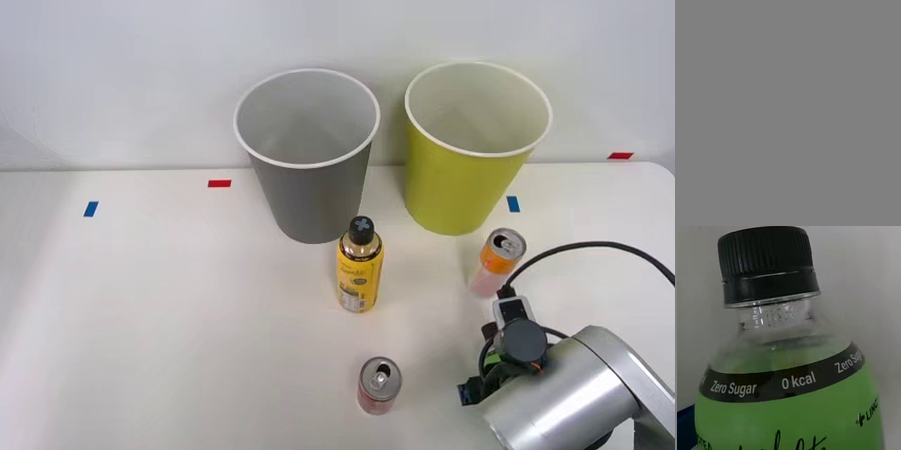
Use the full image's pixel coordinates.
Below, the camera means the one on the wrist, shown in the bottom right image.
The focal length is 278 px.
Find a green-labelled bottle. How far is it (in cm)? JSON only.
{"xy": [793, 449], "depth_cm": 7.0}
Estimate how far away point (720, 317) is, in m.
0.12
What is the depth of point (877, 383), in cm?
15.0
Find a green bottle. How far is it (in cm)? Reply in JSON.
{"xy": [791, 434], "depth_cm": 7.0}
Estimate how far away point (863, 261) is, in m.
0.14
